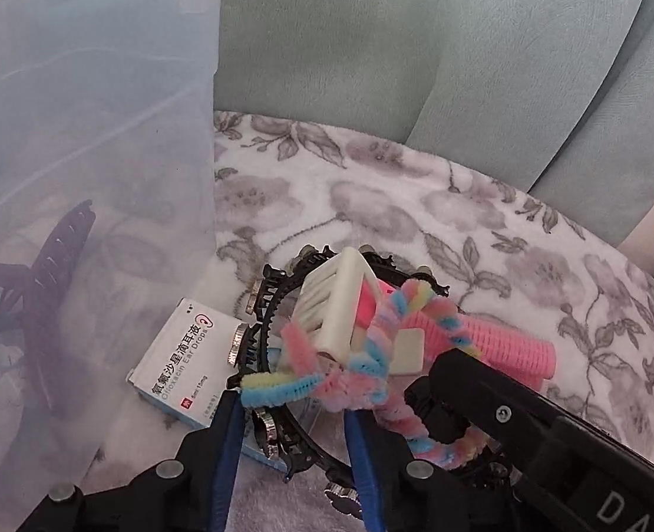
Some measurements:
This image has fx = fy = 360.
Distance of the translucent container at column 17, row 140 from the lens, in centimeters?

Its depth is about 4.8cm.

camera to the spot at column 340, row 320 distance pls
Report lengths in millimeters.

Depth: 116mm.

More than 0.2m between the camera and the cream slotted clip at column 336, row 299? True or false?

False

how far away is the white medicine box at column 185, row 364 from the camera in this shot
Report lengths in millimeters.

I'd estimate 127mm.

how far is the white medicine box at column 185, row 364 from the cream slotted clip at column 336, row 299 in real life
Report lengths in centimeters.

About 6.2cm, straight-line.

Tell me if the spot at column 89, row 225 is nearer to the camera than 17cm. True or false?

True

